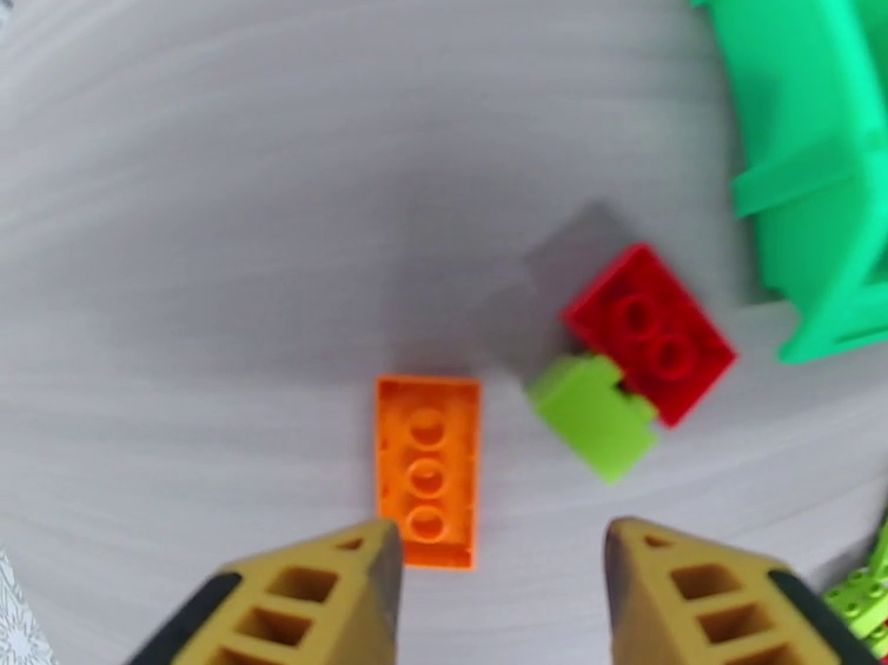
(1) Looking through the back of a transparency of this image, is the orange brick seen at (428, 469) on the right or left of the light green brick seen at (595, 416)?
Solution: right
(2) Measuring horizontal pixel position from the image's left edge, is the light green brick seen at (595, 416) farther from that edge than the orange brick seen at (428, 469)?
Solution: yes
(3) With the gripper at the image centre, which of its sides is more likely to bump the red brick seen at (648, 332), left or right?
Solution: right
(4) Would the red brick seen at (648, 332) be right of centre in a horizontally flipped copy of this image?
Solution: no
